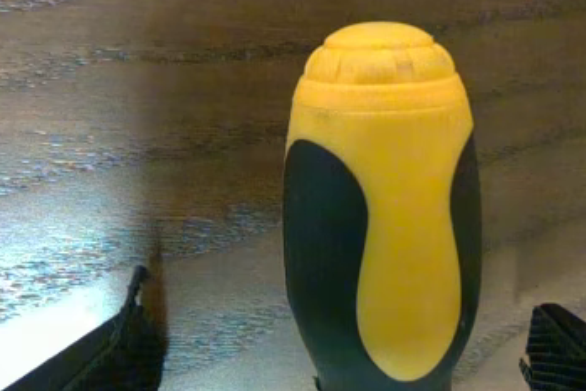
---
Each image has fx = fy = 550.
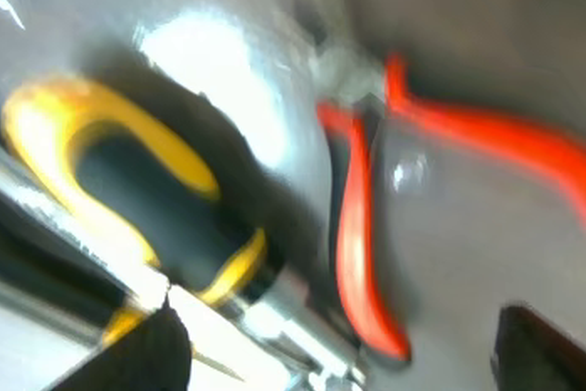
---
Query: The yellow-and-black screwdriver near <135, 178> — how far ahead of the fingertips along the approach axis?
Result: around 4.8 centimeters
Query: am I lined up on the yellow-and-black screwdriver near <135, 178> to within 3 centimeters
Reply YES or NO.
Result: NO
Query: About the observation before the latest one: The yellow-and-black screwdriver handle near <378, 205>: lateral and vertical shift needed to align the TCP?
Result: 0.6 centimeters to the right, 3.4 centimeters up
